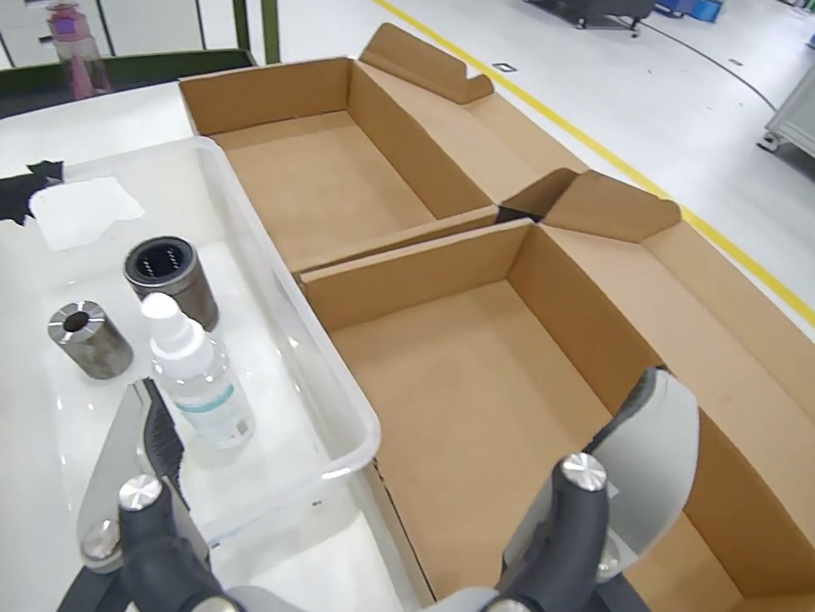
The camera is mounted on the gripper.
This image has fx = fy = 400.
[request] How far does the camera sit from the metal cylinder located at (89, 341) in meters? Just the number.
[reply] 0.277
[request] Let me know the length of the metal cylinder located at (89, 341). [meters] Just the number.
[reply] 0.062
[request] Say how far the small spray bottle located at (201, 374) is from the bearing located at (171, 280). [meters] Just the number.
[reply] 0.105
